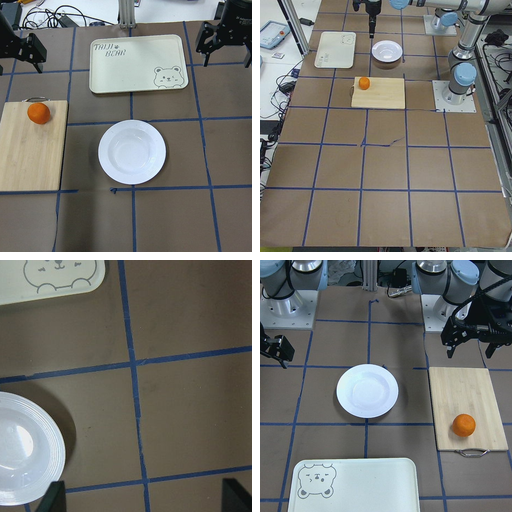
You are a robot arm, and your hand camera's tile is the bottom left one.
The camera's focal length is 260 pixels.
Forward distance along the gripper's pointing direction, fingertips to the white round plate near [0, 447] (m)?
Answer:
0.312m
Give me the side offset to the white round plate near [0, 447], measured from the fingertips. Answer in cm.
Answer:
Left by 24.2cm
